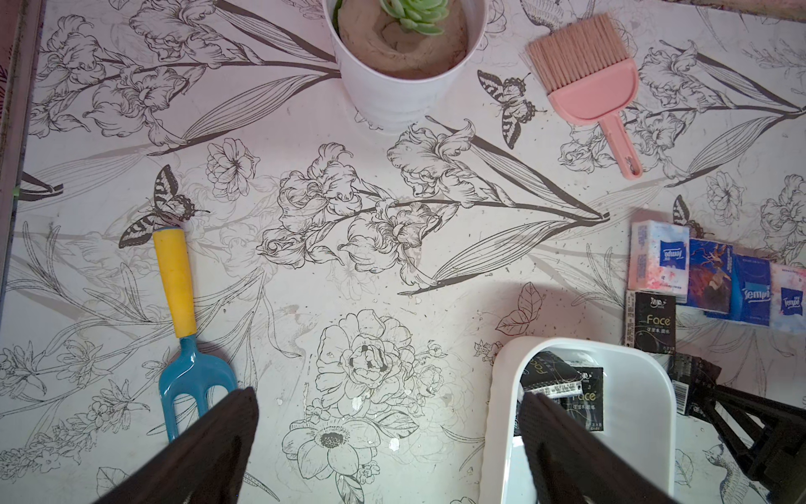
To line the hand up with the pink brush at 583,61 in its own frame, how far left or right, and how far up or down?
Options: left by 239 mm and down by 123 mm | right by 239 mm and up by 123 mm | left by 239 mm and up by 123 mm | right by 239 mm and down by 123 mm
right by 239 mm and up by 123 mm
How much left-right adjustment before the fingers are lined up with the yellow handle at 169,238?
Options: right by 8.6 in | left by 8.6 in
left by 8.6 in
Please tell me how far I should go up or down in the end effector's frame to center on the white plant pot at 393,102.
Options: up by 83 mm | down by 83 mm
up by 83 mm
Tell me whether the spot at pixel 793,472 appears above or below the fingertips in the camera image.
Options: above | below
below
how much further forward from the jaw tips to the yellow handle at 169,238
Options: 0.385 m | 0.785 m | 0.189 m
0.189 m
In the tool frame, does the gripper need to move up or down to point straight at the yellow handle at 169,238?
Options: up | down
down
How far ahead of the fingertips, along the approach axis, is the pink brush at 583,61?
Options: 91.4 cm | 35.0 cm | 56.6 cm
35.0 cm
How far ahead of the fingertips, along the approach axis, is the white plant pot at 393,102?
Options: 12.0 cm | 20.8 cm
20.8 cm
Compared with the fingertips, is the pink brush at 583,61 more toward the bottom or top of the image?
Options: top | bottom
top
